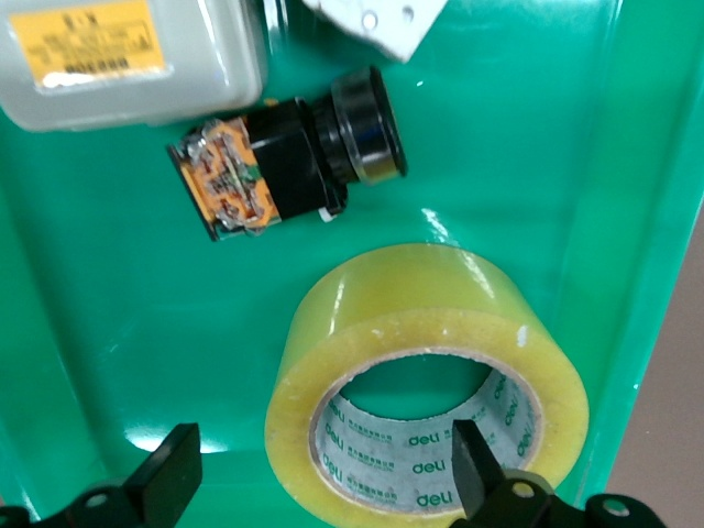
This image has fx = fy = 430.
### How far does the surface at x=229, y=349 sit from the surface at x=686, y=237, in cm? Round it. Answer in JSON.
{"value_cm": 17}

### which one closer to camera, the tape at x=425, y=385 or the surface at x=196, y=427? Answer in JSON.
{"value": "surface at x=196, y=427"}

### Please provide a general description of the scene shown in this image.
The image shows the inside of a glossy green tray holding several items, including a roll of yellowish translucent tape and a black component with exposed orange circuitry. A translucent container with a yellow label and part of a white object are visible along the upper edge. Two black gripper fingers extend into view from the bottom.

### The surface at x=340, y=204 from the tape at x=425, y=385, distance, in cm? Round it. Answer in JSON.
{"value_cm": 10}

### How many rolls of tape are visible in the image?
One roll.

